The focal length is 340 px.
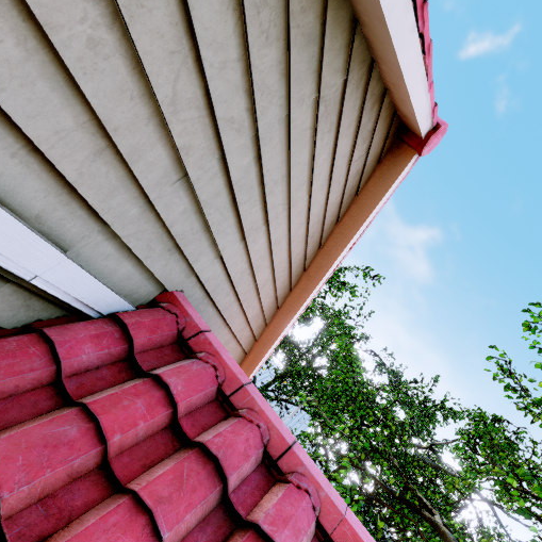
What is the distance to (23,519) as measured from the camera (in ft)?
4.60

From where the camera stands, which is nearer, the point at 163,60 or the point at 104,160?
the point at 163,60

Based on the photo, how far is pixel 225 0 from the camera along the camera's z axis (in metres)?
1.41

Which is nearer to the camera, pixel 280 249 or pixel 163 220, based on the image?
pixel 163 220

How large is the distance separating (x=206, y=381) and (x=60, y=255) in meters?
1.16

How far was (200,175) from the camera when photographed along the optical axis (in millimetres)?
2030

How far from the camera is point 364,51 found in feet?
7.13

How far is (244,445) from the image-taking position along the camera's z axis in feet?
6.81

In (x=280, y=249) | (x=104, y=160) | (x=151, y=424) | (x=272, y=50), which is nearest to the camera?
(x=104, y=160)

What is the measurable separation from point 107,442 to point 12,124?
1.42 meters

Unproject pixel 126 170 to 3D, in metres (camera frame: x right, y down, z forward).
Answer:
(-0.69, -0.48, 1.70)

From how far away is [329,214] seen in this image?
3.76 metres

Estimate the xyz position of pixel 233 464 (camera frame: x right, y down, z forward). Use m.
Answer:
(-0.21, 1.11, 1.94)

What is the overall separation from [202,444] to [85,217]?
136 centimetres

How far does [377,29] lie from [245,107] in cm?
83

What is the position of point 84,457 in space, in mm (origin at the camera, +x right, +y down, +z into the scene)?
(-854, 861, 1624)

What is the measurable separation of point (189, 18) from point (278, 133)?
3.01 ft

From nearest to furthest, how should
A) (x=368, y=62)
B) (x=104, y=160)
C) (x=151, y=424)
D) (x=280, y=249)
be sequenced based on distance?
(x=104, y=160) < (x=151, y=424) < (x=368, y=62) < (x=280, y=249)

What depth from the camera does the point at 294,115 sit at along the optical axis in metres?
2.17

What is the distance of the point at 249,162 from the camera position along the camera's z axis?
224 centimetres

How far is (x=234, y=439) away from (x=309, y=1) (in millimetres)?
2388

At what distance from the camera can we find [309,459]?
2273 millimetres
